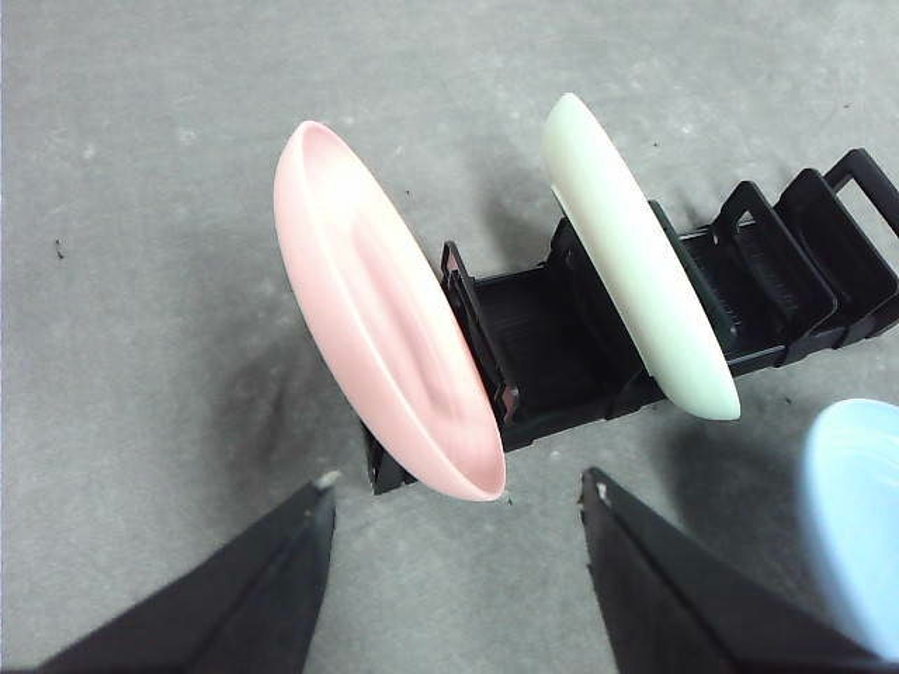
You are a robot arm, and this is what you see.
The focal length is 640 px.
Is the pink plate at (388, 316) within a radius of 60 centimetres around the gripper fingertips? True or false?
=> true
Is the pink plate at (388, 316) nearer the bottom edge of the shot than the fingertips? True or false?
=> false
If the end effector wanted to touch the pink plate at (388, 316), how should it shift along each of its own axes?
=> left by 4.3 centimetres / down by 4.6 centimetres / forward by 24.4 centimetres
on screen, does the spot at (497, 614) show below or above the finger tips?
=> below
